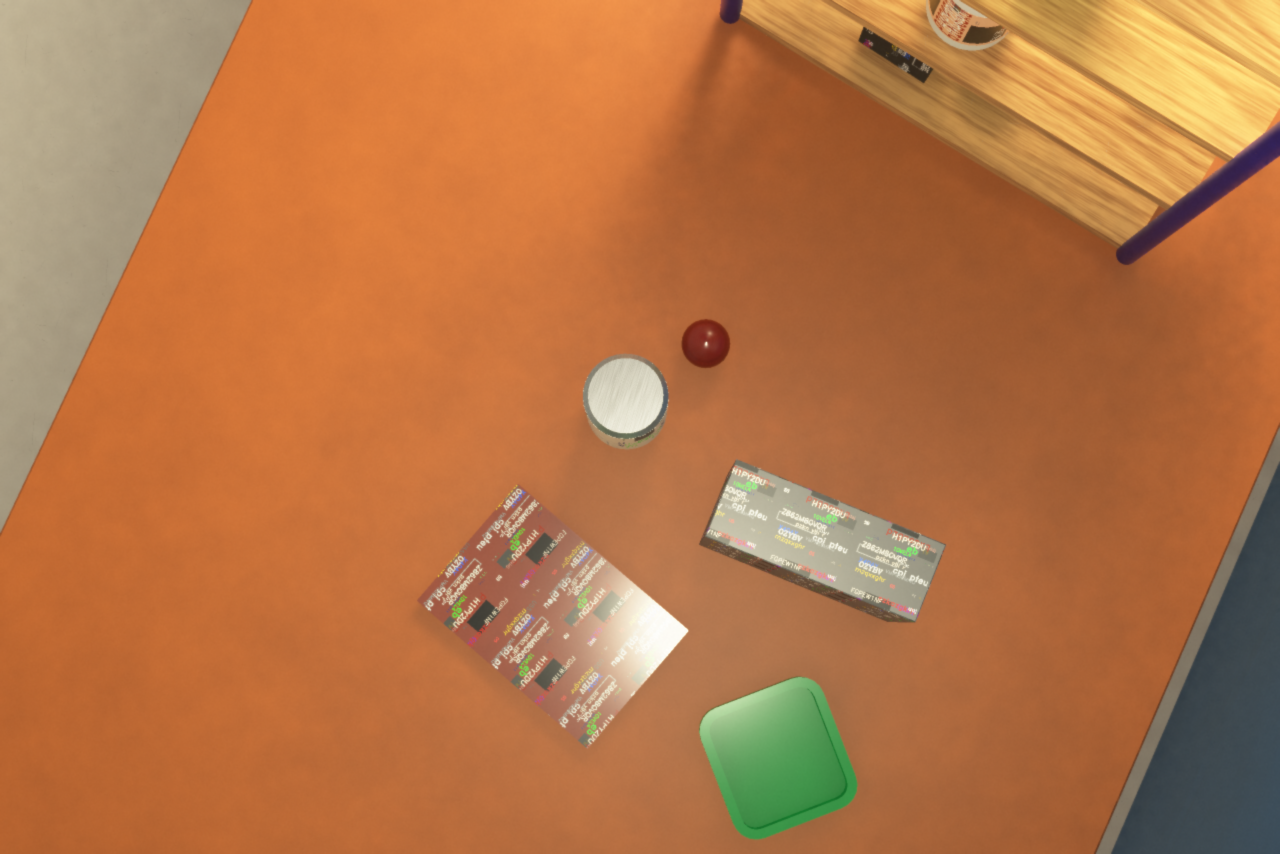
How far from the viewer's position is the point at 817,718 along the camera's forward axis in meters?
1.94

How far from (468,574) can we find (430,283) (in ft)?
0.79

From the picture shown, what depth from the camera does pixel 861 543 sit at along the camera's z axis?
5.757 ft

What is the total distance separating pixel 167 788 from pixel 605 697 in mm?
362

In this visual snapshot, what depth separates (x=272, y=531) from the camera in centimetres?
195.5

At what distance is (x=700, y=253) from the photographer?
1.97 meters

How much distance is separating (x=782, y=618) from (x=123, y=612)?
53.7cm

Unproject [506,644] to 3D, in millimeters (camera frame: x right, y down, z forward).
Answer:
(-108, 176, 1936)

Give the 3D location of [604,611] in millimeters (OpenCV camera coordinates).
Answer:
(-29, 149, 1939)

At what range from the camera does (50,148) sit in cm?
267.2

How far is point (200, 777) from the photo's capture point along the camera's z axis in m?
1.94

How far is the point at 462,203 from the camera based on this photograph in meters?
1.98

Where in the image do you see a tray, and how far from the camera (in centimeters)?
[778, 757], 193.6 centimeters

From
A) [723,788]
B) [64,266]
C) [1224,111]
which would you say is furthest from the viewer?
[64,266]

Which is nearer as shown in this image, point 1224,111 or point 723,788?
point 1224,111

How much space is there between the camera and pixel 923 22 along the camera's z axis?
178.1cm

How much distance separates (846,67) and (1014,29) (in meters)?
0.38

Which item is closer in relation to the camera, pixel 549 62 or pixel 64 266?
pixel 549 62

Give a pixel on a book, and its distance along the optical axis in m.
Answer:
[552, 615], 1.938 m
